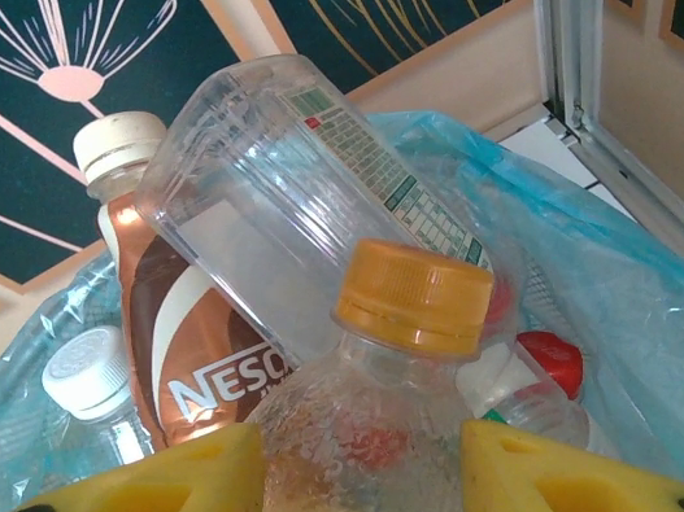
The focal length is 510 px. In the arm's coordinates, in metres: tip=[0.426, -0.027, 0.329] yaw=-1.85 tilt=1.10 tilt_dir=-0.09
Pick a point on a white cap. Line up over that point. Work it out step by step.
White cap: pixel (122, 139)
Going straight down, the gripper lands at: (360, 451)
Gap right in the image ≈ -0.077 m
Gap up in the image ≈ 0.104 m
Image right, in the arm's axes = (cos(yaw), sin(yaw)) = (cos(-1.85), sin(-1.85)) = (-0.276, -0.961)
Image up, in the arm's axes = (-sin(yaw), cos(yaw)) = (0.961, -0.276)
Move = gap right · image right + gap up · image up = -0.077 · (-0.276, -0.961) + 0.104 · (0.961, -0.276) = (0.121, 0.045) m
Goal = tip + move = (0.426, -0.027) + (0.121, 0.045) = (0.547, 0.018) m
Distance to move = √(0.121² + 0.045²) = 0.129 m
Lined up to begin with (within 0.02 m)? 0.129 ≥ 0.02, so no
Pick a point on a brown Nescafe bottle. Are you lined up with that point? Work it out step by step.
Brown Nescafe bottle: pixel (203, 367)
Going straight down, the gripper lands at: (360, 451)
Gap right in the image ≈ -0.058 m
Gap up in the image ≈ 0.035 m
Image right, in the arm's axes = (cos(yaw), sin(yaw)) = (cos(-1.85), sin(-1.85)) = (-0.276, -0.961)
Image up, in the arm's axes = (-sin(yaw), cos(yaw)) = (0.961, -0.276)
Move = gap right · image right + gap up · image up = -0.058 · (-0.276, -0.961) + 0.035 · (0.961, -0.276) = (0.050, 0.046) m
Goal = tip + move = (0.426, -0.027) + (0.050, 0.046) = (0.476, 0.019) m
Distance to move = √(0.050² + 0.046²) = 0.068 m
Lined up (within 0.02 m)? 0.068 ≥ 0.02, so no
